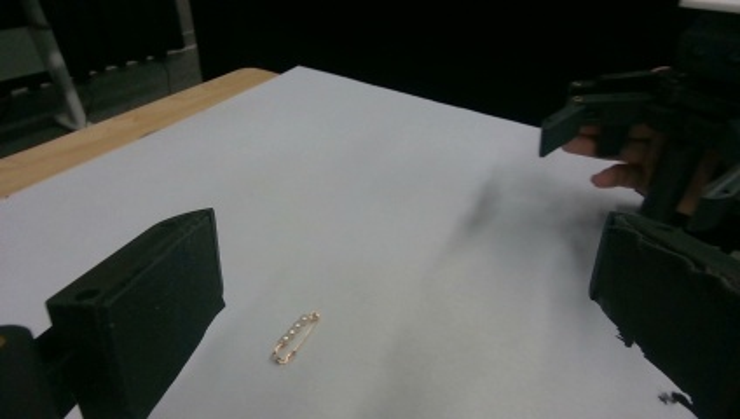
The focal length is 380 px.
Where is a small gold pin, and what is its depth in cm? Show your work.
Pixel: (292, 341)
Opposite edges: (276, 362), (312, 312)
Size in the image = √((312 − 276)² + (362 − 312)²) = 62 px
Physical size ≈ 3.6 cm
Distance from the camera = focal length × physical size ÷ size in the image = 380 × 3.6 ÷ 62 = 22.1 cm
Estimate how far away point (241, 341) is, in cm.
21.4
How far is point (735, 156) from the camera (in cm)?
22.0
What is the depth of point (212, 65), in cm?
122.4
